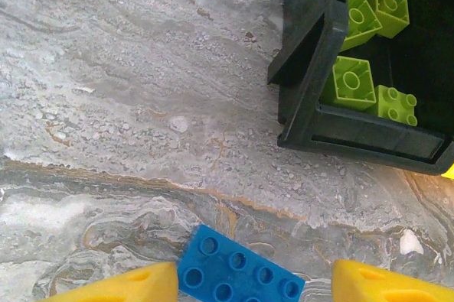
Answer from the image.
To bring the lime green brick near column 349, row 88 toward the blue lego near column 220, row 271, should the gripper drag it leftward in the image?

yes

If a tool sweeps the blue lego near column 220, row 271 rightward in the camera image, does the blue lego near column 220, row 271 get closer to the lime green brick near column 349, row 88?

yes

